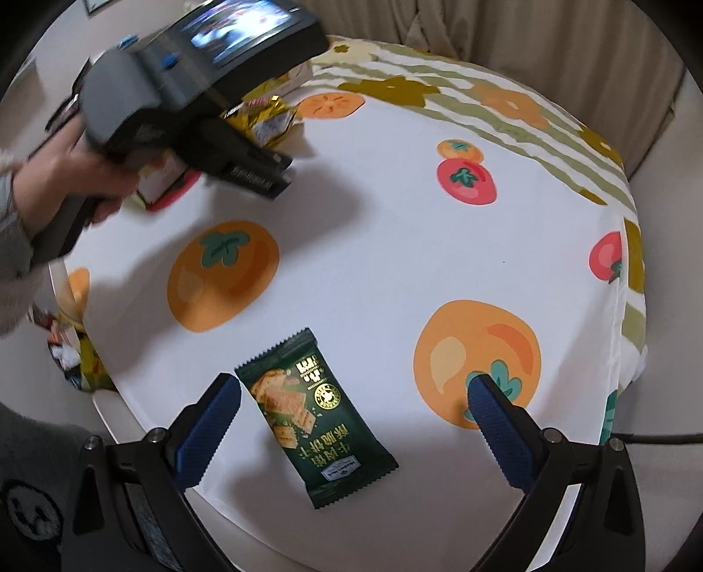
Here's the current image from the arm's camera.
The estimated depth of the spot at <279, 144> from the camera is 23.5cm.
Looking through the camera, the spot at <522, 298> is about 16.3cm away.
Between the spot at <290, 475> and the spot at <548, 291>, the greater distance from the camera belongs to the spot at <548, 291>.
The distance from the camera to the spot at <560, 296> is 16.0cm.
